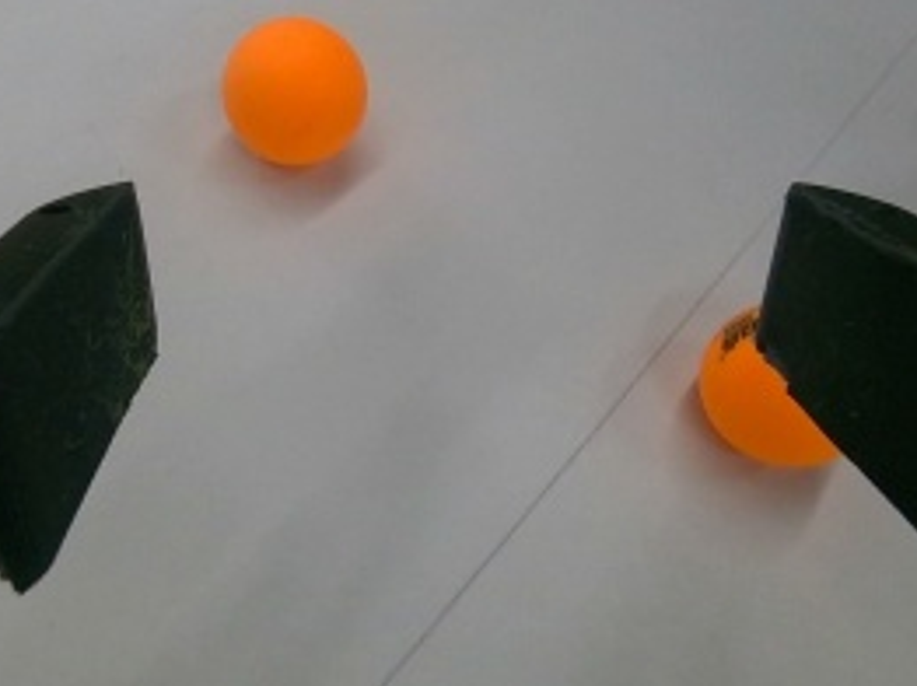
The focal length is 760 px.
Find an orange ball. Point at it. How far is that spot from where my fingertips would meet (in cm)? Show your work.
Where the fingertips would meet: pixel (442, 258), depth: about 10.8 cm
Orange ball: pixel (292, 71), depth: about 19.6 cm
Ahead = object depth - fingertip depth = 19.6 - 10.8 = 8.8 cm
Right of the fingertips: about -3.5 cm
Down from the fingertips: about -5.2 cm
Straight-line distance = sqrt(ahead^2 + right^2 + down^2) = sqrt(8.8^2 + (-3.5)^2 + (-5.2)^2) = 10.8 cm
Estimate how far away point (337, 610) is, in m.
0.159
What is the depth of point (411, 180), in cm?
22.6
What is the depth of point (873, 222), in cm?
8.5
